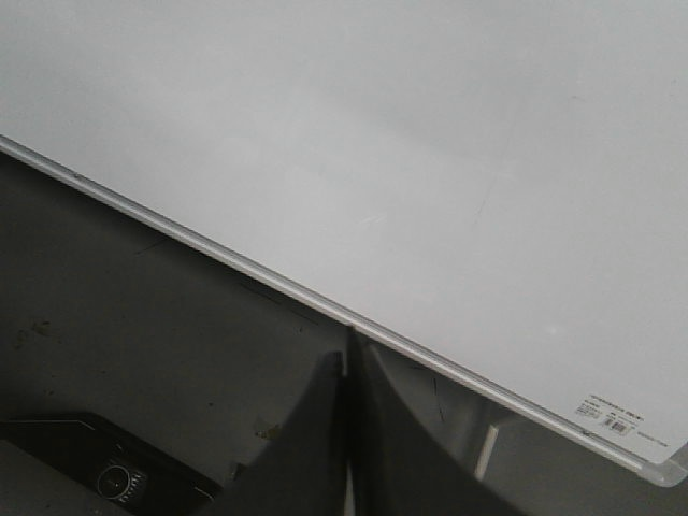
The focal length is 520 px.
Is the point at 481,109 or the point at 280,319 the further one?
the point at 280,319

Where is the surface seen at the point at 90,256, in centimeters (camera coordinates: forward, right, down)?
(107.5, -52.1, 2.0)

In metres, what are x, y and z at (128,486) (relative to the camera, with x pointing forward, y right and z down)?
(0.786, -0.325, 0.355)

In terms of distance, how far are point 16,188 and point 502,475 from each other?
1.11 meters

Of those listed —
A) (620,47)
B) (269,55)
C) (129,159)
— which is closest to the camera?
(620,47)

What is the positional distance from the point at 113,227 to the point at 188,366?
1.097 feet

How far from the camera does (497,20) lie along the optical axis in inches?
12.75

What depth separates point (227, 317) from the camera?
105.7 cm

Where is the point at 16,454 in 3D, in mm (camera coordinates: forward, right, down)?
(758, -474, 297)

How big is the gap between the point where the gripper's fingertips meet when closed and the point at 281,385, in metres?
0.95

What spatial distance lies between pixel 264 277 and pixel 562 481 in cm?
77.4

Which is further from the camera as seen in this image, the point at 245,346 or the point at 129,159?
the point at 245,346

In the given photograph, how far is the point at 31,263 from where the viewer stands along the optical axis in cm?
105.6

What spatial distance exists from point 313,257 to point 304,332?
629 mm

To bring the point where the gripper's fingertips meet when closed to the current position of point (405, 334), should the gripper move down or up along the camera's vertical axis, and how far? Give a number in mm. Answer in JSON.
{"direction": "down", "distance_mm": 46}

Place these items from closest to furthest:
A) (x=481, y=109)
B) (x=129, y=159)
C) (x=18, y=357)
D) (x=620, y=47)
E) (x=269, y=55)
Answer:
(x=620, y=47) → (x=481, y=109) → (x=269, y=55) → (x=129, y=159) → (x=18, y=357)

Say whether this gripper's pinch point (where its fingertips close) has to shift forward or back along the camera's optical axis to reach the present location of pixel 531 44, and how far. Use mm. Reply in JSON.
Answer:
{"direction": "forward", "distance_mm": 207}

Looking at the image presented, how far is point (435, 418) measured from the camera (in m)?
1.03

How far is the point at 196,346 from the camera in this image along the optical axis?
1.03 meters

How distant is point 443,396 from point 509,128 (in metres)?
0.79

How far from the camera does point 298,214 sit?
1.451 feet

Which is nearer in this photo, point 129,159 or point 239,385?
point 129,159

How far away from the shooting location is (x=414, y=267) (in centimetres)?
42.9

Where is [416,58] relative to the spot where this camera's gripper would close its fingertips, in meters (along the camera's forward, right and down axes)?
(0.233, 0.045, -0.156)

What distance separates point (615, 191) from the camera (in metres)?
0.35

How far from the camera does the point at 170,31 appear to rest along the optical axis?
1.317ft

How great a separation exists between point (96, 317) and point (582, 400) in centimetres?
90.6
